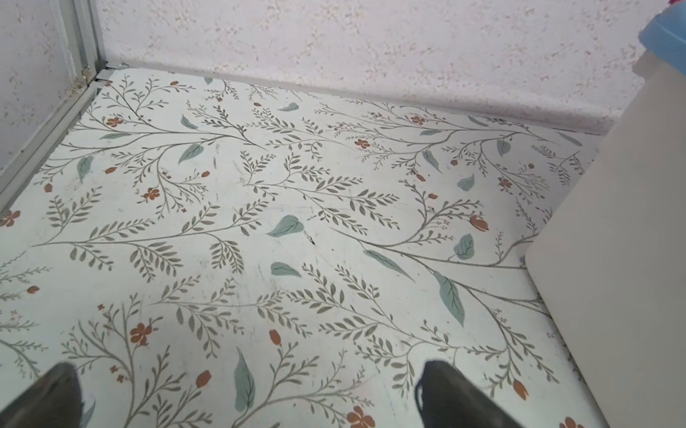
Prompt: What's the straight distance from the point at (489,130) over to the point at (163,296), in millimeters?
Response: 402 mm

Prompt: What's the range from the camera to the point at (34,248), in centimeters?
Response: 21.7 cm

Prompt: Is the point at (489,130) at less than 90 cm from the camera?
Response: yes

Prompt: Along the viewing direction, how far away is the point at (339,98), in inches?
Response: 17.4 in

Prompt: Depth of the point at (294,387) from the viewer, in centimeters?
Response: 22.1 cm

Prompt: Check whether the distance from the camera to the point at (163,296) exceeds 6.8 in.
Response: yes

